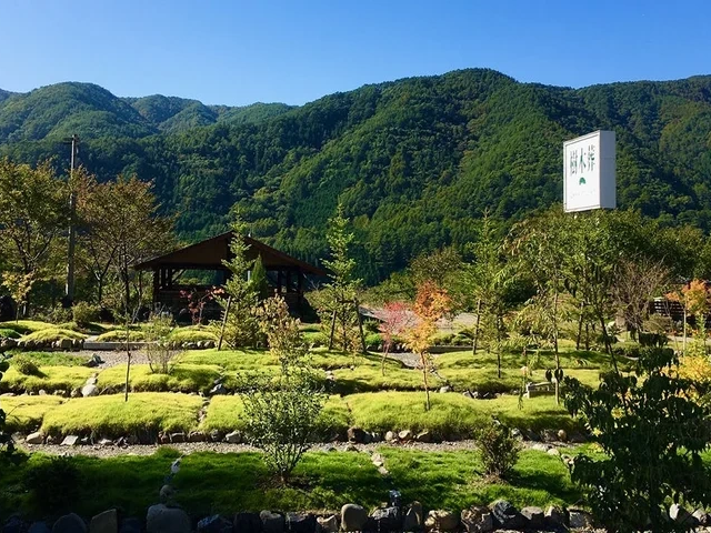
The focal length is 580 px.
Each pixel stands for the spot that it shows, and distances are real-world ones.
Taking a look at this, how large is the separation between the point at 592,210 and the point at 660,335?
9462 mm

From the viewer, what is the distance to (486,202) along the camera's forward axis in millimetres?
66907

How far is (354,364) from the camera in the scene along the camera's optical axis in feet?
49.1

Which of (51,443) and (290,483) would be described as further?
(51,443)

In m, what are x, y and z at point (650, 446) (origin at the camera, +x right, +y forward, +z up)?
(2.17, 4.28, -1.33)

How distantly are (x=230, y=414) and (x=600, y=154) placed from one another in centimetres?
918

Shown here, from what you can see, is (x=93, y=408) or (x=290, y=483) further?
(x=93, y=408)

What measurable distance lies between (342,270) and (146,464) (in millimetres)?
10136

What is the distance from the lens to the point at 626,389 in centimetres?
459

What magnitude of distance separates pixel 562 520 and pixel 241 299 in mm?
13234

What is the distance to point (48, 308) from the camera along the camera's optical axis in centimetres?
2894

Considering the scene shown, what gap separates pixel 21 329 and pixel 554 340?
18.1m

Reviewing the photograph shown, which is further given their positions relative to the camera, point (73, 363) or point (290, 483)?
point (73, 363)

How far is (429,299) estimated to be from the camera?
15.1 meters

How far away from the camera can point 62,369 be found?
13538 mm

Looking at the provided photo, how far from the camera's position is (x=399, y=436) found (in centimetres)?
919

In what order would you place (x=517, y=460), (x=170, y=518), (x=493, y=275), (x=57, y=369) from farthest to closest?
(x=493, y=275), (x=57, y=369), (x=517, y=460), (x=170, y=518)

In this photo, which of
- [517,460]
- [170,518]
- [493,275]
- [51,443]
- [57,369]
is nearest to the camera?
[170,518]

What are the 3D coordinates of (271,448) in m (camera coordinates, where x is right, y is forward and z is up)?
(-1.04, 7.28, -2.27)

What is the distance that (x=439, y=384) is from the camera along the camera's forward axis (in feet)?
42.2

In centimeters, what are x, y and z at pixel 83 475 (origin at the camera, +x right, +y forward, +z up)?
(-326, 702, -252)

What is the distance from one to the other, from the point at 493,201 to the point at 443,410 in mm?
59273

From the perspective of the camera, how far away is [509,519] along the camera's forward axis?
6.52 m
